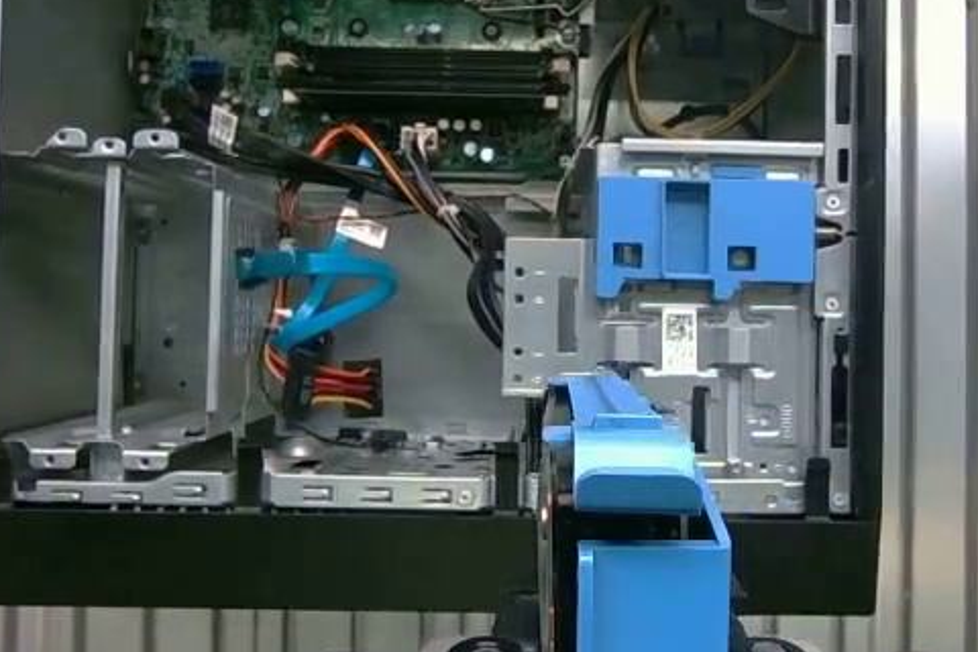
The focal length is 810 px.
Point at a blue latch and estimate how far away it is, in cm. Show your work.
Location: (653, 595)
Endpoints: (578, 565), (730, 550)
Size in pixels = √((730 − 578)² + (565 − 550)²) = 153 px
Actual size ≈ 2.1 cm
Distance from the camera = focal length × actual size ÷ size in pixels = 810 × 2.1 ÷ 153 = 11.1 cm
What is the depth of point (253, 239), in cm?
36.1
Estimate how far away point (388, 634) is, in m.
0.47
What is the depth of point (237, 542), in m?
0.29
